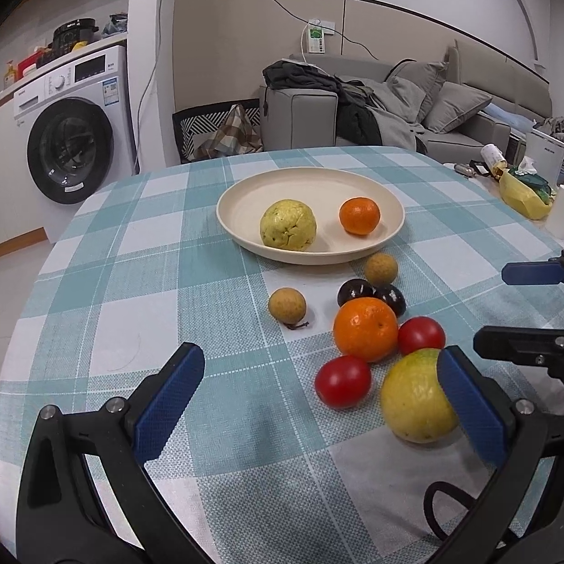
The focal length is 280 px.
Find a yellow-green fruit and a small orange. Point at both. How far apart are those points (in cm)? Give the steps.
Yellow-green fruit: at (417, 411), depth: about 10.8 cm
Small orange: at (364, 327), depth: about 15.5 cm
Offset in the image plane: about 3.5 cm
Depth offset = 15.5 - 10.8 = 4.7 cm
Distance = sqrt(offset in the image plane^2 + depth offset^2) = sqrt(3.5^2 + 4.7^2) = 5.9 cm
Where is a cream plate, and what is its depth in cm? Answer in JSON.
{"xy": [323, 189], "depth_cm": 35.4}
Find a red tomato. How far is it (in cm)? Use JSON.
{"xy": [344, 378], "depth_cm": 13.4}
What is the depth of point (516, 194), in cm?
56.2
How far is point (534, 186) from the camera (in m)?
0.573
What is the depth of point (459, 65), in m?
1.490
